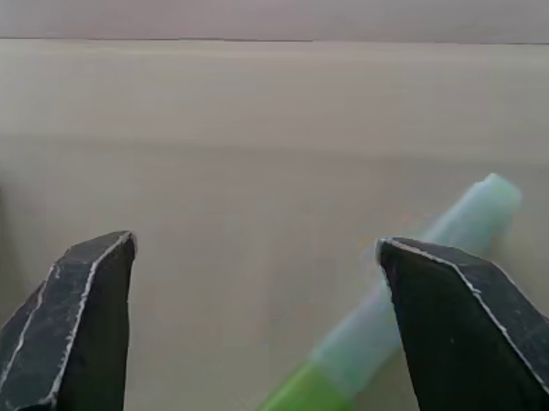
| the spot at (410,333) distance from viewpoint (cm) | 9.3 |
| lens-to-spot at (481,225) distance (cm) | 15.0 |
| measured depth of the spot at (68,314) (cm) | 6.5 |
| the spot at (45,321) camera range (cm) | 6.4 |
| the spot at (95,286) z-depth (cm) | 7.2 |
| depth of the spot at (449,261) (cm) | 8.2 |
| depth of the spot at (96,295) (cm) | 7.2 |
